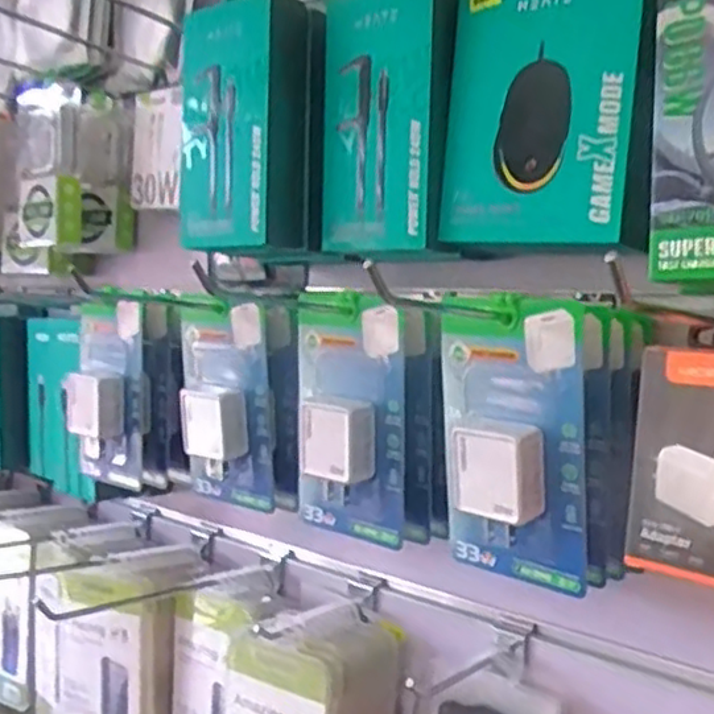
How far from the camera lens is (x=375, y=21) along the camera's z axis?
19.44 inches

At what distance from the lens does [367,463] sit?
0.487 m

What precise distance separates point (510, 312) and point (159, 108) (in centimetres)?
46.8

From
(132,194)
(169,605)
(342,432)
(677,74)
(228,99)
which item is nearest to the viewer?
(677,74)

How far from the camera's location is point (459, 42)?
473 mm

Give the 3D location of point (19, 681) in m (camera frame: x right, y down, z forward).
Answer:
(-0.318, 0.306, 0.776)

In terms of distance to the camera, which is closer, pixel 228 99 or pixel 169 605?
pixel 228 99

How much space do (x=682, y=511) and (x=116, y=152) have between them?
620mm

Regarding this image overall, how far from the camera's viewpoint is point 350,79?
1.661 ft

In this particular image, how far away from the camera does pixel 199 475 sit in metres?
0.606

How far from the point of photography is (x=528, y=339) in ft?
1.332

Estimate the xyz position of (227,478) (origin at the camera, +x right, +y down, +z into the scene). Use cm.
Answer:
(-9.1, 8.6, 57.9)

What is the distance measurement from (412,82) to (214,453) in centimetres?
28.6

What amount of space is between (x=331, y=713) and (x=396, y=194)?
0.326m

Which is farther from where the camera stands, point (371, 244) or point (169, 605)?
point (169, 605)

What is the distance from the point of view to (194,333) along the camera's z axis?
58.4 centimetres

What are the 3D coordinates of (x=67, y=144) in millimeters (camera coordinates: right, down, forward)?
(-266, -196, 757)

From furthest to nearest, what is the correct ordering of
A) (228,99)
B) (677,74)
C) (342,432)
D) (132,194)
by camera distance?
(132,194) > (228,99) > (342,432) > (677,74)

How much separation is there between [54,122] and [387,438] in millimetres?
482

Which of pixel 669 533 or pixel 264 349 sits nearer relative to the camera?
pixel 669 533

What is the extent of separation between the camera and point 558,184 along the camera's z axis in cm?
42.8

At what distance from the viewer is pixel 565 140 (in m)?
0.425

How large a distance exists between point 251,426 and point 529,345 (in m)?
0.223
